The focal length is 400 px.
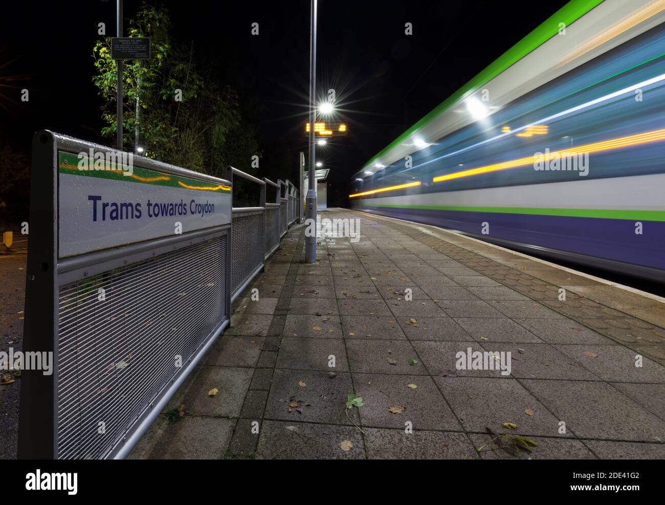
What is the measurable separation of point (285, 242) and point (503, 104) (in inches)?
269

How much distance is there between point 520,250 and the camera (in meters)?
8.90

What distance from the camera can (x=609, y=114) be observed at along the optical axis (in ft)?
18.8

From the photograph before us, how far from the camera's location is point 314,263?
27.4 ft

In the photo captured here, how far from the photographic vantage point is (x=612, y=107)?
224 inches

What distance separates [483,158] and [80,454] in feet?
32.3

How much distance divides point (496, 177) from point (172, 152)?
972 centimetres

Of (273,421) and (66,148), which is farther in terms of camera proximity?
(273,421)

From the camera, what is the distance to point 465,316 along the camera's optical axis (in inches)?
196

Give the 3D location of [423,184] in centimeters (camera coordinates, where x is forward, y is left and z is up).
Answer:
(1485, -336, 252)

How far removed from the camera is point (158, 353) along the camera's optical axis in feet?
8.73

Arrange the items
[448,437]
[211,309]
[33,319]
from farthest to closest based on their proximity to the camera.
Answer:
[211,309] > [448,437] > [33,319]

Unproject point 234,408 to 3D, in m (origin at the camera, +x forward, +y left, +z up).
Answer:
(2.81, 0.69, -1.09)

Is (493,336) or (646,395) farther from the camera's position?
(493,336)

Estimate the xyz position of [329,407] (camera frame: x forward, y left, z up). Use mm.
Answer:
(2852, 24, -1102)

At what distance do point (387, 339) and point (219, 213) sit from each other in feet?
7.05

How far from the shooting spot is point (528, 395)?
9.98 feet

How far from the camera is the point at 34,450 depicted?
1.58 m

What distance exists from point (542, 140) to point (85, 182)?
25.0 feet

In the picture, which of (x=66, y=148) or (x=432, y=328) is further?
(x=432, y=328)

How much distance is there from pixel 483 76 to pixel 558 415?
29.2ft

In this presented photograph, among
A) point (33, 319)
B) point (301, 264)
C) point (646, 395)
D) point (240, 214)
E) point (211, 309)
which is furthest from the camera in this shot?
point (301, 264)

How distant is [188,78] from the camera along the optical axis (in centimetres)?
1310
